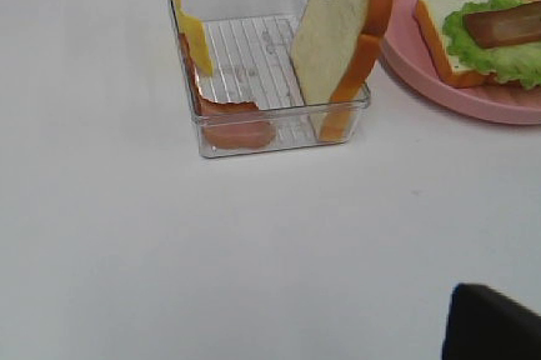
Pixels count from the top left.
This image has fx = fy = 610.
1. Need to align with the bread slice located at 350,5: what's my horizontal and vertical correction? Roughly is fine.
Right: 113 mm, up: 25 mm
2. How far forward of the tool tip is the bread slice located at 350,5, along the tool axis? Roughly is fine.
343 mm
